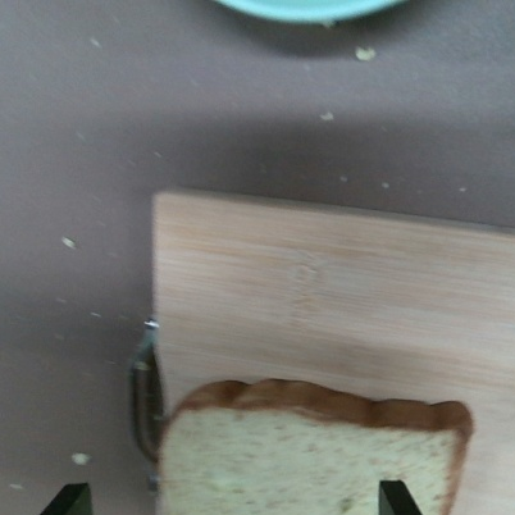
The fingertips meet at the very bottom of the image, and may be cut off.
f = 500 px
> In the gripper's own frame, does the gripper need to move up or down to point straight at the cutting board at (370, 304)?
Up.
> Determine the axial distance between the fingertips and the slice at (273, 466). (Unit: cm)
7 centimetres.
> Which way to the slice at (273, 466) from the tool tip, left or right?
Right.
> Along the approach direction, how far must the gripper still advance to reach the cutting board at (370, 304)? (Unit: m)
0.06 metres.
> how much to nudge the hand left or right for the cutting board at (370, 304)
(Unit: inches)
Right by 2 inches.
